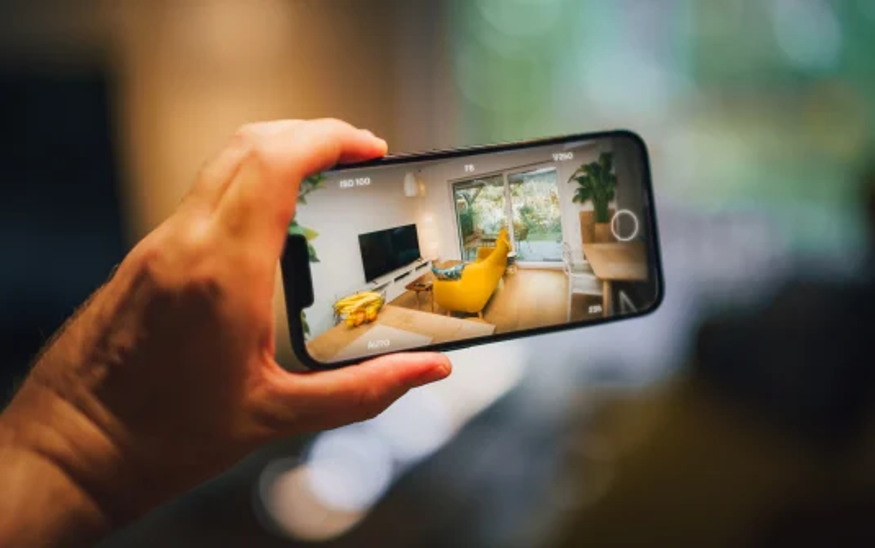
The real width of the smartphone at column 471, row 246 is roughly 73 millimetres.
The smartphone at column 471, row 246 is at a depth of 193 millimetres.
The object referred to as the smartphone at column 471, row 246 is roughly 142 millimetres long.
